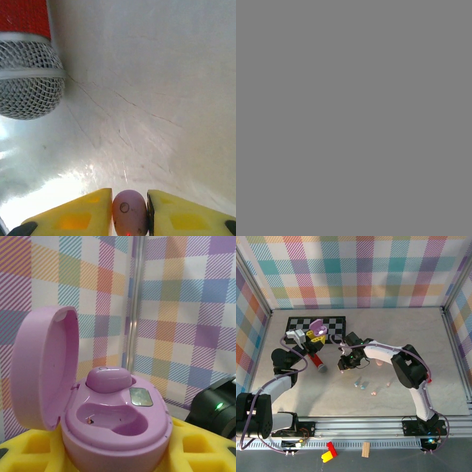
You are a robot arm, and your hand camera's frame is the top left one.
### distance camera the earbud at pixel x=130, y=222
8.1 centimeters

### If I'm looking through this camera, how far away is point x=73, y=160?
15.9 centimeters

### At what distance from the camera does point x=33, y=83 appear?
11.3 centimeters

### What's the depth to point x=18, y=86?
11.0 centimeters

